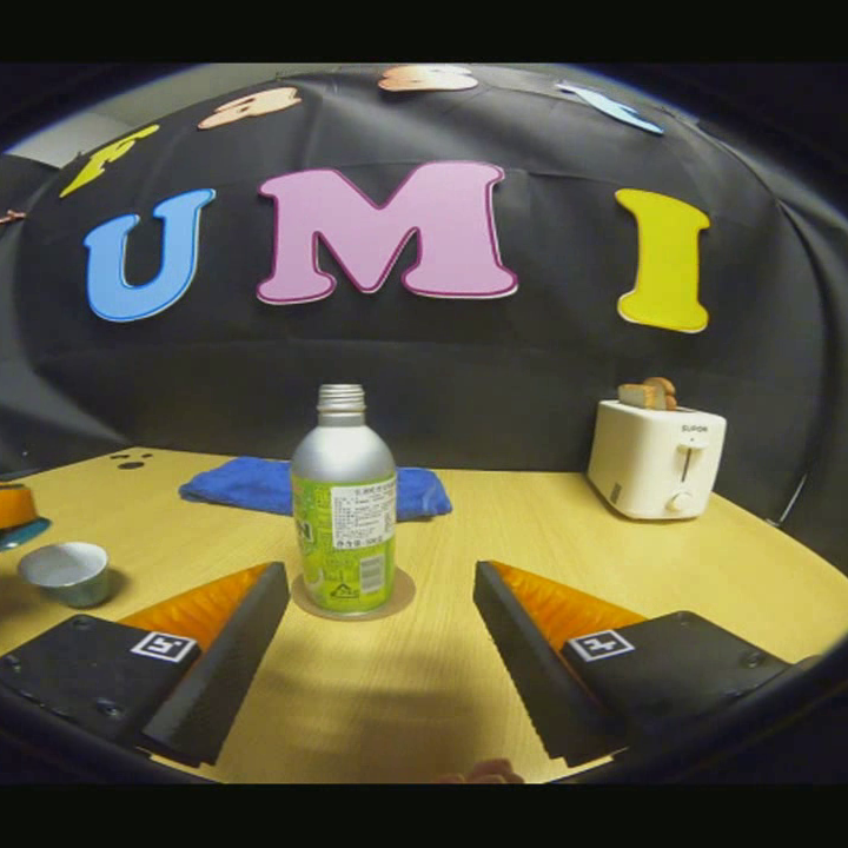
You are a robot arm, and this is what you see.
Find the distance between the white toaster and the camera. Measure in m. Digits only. 0.329
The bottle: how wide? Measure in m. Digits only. 0.059
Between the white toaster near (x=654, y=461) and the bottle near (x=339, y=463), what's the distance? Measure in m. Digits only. 0.338
